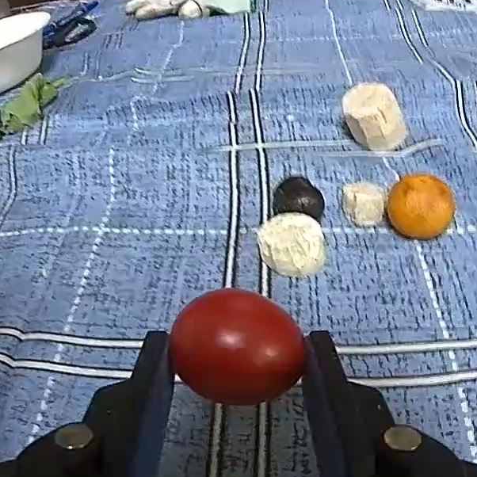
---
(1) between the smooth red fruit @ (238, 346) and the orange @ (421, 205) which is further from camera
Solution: the orange
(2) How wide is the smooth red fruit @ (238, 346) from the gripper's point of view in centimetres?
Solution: about 3.1 centimetres
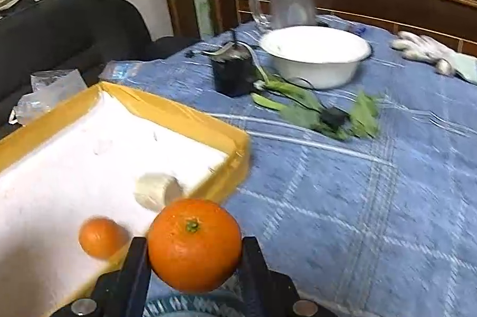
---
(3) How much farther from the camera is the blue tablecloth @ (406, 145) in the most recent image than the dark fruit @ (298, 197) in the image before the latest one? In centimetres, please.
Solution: 5.3 centimetres
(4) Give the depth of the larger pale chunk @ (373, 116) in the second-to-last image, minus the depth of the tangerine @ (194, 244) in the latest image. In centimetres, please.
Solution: 16.1 centimetres
